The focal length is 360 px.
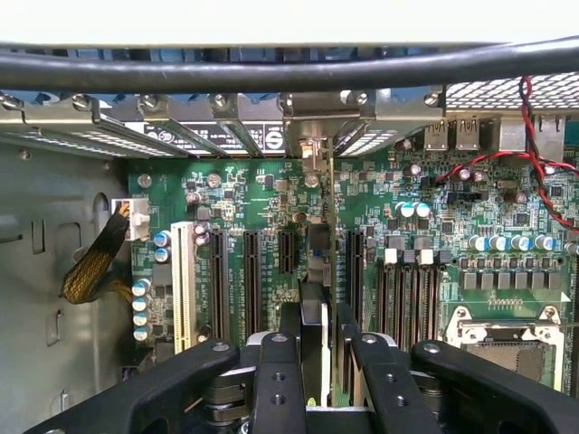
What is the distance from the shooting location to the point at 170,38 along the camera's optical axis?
61 mm

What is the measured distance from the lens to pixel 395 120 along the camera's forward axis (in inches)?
4.12

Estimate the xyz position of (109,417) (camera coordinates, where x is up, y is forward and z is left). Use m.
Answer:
(-0.040, 0.072, 0.037)

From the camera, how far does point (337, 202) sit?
0.713 ft

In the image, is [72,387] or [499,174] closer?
[72,387]

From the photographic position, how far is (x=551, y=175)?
8.50 inches

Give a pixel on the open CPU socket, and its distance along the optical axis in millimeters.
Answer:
(502, 334), 221 millimeters

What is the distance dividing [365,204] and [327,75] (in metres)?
0.151

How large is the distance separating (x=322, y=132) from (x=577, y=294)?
8.22 inches

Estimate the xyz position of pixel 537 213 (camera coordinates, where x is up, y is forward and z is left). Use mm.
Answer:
(4, 217, -154)

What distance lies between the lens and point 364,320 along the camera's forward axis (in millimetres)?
222

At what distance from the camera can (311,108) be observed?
0.102m

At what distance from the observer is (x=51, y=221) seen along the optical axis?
15.9 cm

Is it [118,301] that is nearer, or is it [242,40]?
[242,40]

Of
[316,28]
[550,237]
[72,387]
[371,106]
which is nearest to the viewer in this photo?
[316,28]

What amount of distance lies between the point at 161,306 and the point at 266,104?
6.43 inches

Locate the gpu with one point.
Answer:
[314,272]

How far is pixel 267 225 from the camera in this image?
0.219m

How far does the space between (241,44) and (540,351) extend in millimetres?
257

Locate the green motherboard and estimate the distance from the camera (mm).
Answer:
[506, 207], 217 mm
